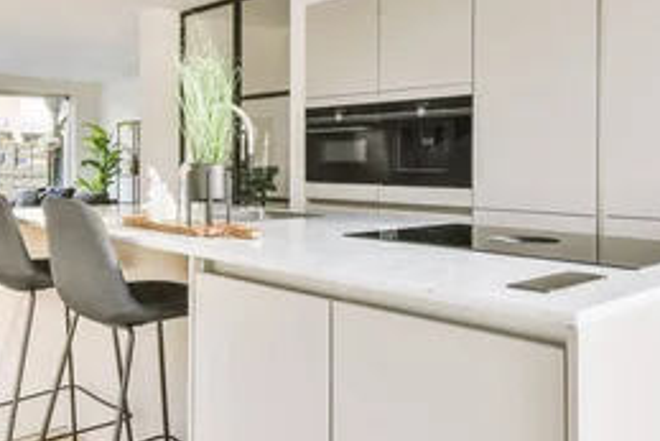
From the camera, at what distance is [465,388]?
3.88 ft

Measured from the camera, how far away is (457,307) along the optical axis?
1.23 m

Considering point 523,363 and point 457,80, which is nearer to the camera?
point 523,363

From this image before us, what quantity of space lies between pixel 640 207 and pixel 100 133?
728 centimetres

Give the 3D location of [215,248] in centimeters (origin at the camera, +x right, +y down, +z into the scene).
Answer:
(-26, 6, 164)

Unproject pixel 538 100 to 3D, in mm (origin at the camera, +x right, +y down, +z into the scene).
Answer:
(903, -526, 3256)

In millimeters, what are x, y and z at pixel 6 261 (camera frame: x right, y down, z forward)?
(-1011, 125, 2282)

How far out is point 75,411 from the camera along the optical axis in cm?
284

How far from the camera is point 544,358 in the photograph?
1085 millimetres

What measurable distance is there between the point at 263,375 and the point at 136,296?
0.61m

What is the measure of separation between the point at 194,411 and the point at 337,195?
2586 mm

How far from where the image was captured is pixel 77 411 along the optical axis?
9.70ft

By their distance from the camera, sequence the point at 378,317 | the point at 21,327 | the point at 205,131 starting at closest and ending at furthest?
the point at 378,317 < the point at 205,131 < the point at 21,327

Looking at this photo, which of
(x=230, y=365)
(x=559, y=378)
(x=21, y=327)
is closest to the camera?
(x=559, y=378)

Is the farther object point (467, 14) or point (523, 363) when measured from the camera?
point (467, 14)

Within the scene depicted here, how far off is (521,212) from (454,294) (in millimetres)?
2308

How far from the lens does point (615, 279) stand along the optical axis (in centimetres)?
128

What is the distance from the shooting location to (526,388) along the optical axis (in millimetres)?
1109

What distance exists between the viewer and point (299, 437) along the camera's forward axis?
1.48 m

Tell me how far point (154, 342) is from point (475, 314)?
1.56 metres

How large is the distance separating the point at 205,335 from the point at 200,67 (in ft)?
2.45

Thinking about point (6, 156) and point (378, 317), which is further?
point (6, 156)

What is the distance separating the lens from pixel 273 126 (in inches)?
201
